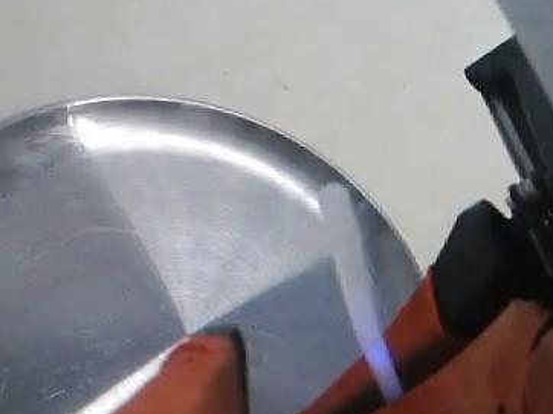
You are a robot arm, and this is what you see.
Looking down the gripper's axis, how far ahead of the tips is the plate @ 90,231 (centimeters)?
Approx. 22.1 cm.
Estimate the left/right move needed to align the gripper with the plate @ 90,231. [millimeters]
140 mm to the left, approximately.
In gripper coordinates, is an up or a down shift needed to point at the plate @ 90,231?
It's down.
